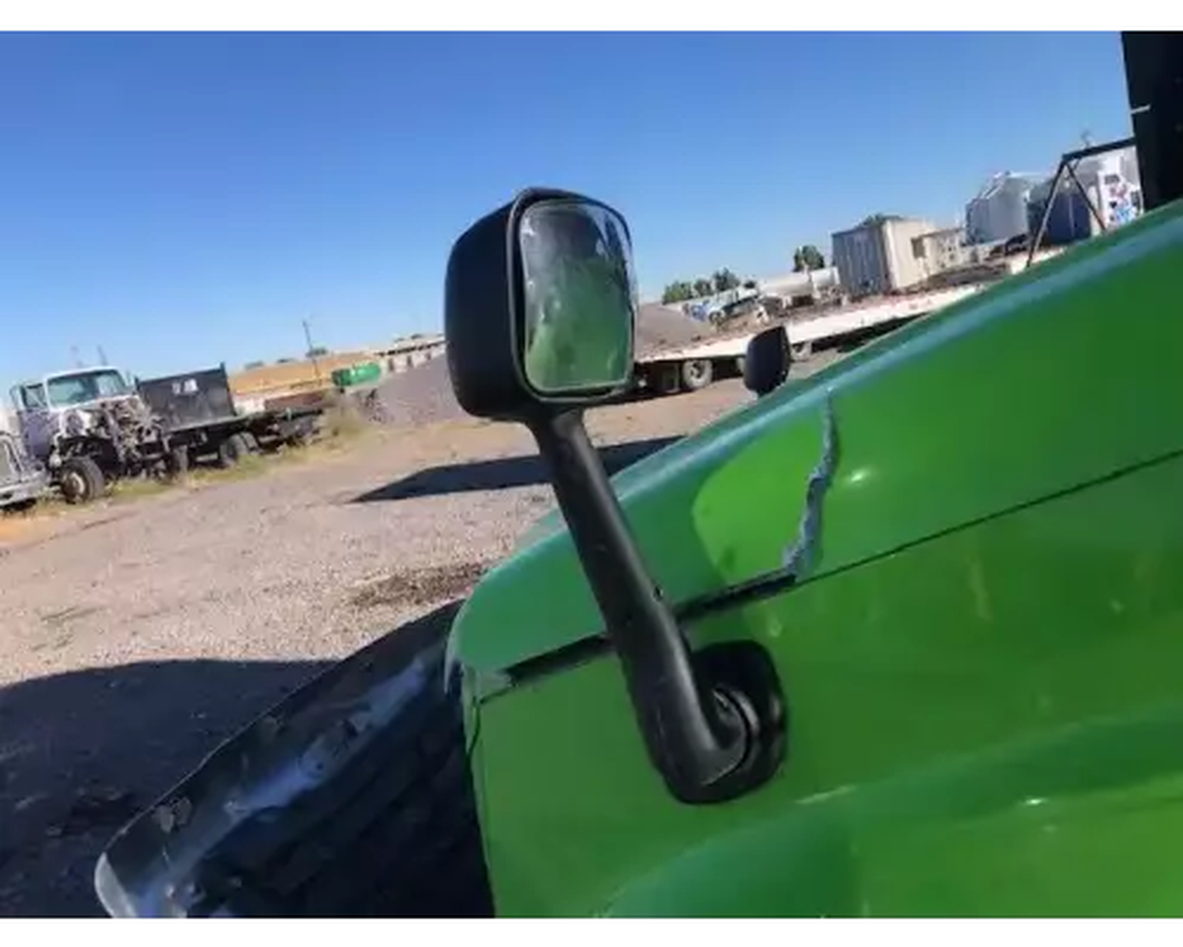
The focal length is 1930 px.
Taking depth into account, the side mirror located at (545, 384) and the mirror glass located at (576, 297) are 0.1 metres apart.
Taking depth into account, the black mirror housing located at (505, 316) and the spot at (1013, 401) are 0.5 metres apart.
Taking depth into account, the spot at (781, 713) and the spot at (573, 675) are 0.3 metres apart.
Subtracting the depth of the side mirror located at (545, 384) from that of the spot at (573, 675) gives 0.3 metres.
